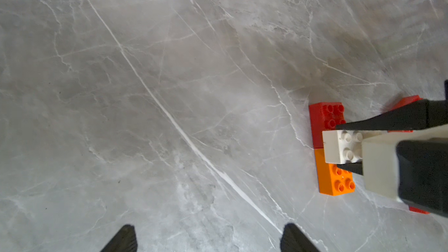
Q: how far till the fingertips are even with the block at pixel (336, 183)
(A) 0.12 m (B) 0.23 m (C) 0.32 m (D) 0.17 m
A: A
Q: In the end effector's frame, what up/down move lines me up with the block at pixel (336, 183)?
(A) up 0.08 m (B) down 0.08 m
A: B
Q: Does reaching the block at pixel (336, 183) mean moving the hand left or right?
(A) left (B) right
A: B
